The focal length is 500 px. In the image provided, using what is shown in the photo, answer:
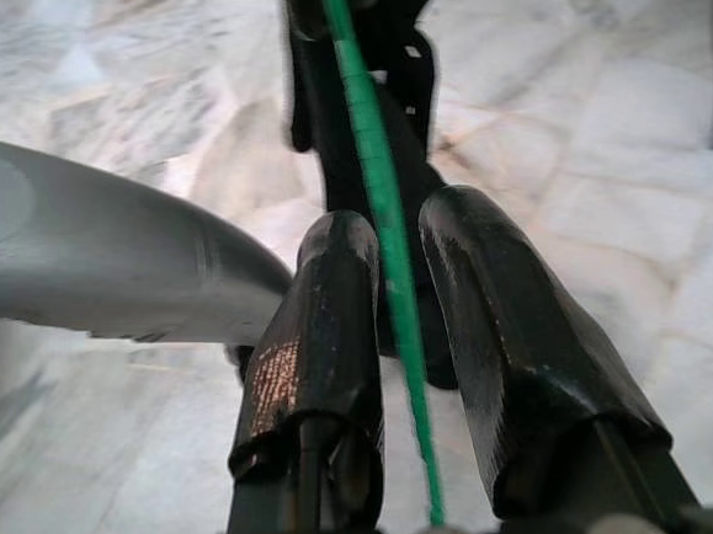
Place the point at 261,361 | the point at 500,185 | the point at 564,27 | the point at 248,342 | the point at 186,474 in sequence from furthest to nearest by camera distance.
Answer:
the point at 564,27
the point at 500,185
the point at 186,474
the point at 248,342
the point at 261,361

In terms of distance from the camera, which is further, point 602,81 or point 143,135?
point 143,135

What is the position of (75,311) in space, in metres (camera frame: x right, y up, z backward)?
(-0.151, -0.024, -0.265)

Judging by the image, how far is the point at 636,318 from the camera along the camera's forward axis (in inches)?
30.03

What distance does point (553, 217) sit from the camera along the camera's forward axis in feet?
2.863

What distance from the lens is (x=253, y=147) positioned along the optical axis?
3.601 ft

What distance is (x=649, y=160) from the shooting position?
0.887 meters

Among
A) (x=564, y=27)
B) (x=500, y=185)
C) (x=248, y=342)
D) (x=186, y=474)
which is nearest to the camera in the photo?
(x=248, y=342)

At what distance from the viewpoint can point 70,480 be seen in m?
0.832

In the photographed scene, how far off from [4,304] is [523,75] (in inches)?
41.45

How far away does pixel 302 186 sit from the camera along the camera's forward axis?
1008 mm

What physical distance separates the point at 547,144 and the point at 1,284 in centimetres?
92.7

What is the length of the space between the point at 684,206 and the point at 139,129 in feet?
3.908

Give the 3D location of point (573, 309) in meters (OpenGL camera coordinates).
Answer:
(0.031, -0.006, -0.070)

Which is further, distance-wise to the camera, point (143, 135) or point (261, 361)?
point (143, 135)

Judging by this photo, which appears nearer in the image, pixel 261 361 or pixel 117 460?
pixel 261 361

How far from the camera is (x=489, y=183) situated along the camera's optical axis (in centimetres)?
93.2

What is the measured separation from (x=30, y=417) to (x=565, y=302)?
1.071m

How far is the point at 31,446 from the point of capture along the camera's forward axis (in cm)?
87.2

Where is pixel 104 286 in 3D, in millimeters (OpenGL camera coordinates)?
(-135, -10, -263)

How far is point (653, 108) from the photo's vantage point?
93.5cm

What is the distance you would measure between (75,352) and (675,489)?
1.057 metres

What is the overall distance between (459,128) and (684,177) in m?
0.418
